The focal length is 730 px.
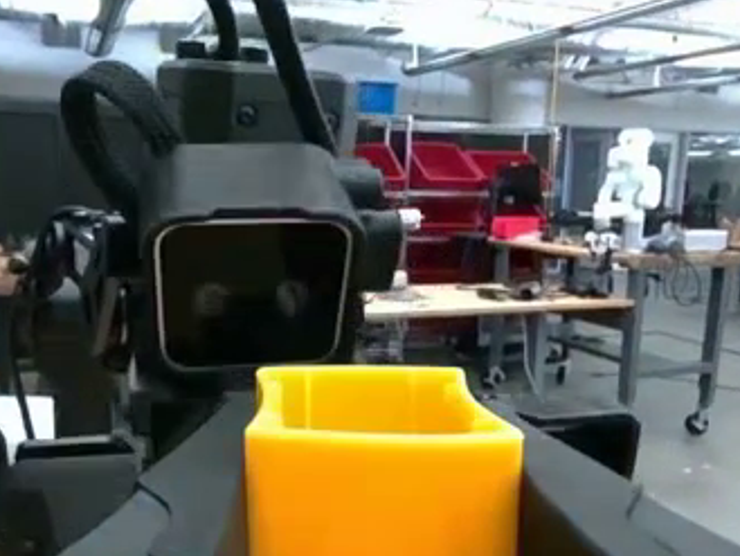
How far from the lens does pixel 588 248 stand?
3429mm

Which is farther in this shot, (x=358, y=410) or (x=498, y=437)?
(x=358, y=410)

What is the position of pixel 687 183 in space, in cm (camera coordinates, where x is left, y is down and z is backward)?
(-231.6, -68.9, -563.1)

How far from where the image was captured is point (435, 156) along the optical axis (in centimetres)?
432.1

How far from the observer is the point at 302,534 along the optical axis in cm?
7.8

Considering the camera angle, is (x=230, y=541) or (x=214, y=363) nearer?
(x=230, y=541)

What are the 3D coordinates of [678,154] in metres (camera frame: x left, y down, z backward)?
(-2.242, -0.902, -5.615)

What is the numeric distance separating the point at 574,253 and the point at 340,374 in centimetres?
346.8

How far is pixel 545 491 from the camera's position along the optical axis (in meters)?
0.08

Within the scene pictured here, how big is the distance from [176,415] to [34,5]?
4879 millimetres

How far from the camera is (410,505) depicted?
0.08 m

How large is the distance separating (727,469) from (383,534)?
12.202 feet

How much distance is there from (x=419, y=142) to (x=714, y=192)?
8.184ft

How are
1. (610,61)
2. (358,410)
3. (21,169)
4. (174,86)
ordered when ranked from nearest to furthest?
(358,410) < (174,86) < (21,169) < (610,61)

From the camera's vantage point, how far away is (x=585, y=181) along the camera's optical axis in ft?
17.23

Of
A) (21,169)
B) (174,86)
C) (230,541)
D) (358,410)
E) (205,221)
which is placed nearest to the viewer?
(230,541)

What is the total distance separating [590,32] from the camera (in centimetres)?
527.2

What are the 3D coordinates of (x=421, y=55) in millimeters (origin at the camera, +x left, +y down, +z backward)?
(-354, -1597, -5360)

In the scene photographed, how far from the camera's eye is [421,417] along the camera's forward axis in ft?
0.34

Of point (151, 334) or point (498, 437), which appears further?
point (151, 334)

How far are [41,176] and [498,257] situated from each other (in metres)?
2.58

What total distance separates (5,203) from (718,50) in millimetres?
4865

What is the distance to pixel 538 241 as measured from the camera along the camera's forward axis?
12.019ft
